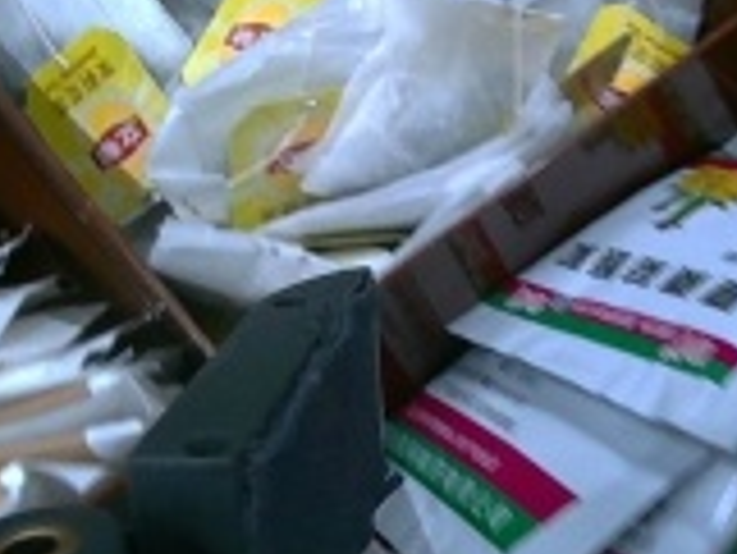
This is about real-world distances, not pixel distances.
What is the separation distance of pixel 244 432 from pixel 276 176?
11.0 centimetres

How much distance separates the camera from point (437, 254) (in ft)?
0.53

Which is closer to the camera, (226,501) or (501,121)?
(226,501)

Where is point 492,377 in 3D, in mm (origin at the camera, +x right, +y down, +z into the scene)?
(21, 17, 172)

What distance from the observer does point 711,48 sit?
17.1 centimetres

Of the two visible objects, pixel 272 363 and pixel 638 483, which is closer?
pixel 272 363

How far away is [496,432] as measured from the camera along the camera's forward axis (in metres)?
0.16

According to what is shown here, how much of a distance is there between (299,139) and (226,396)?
0.10 metres

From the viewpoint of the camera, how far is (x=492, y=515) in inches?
5.61

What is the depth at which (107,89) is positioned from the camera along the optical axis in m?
0.20

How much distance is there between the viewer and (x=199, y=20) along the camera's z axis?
0.683ft

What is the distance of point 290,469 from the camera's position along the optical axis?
0.247 ft

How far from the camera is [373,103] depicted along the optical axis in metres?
0.18

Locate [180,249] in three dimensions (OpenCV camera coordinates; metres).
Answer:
(-0.028, -0.004, 0.164)

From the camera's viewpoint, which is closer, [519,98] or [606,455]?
[606,455]

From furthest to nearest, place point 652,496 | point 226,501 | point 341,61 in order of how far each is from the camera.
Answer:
point 341,61, point 652,496, point 226,501

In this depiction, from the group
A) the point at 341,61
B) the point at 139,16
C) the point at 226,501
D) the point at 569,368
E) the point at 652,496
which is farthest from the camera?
the point at 139,16

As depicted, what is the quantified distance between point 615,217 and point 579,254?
0.040 feet

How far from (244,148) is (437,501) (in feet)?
0.22

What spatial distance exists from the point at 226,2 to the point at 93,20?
0.080ft

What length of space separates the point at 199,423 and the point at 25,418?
0.09m

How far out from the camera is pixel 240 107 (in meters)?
0.18

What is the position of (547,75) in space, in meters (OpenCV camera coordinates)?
(0.034, -0.038, 0.185)
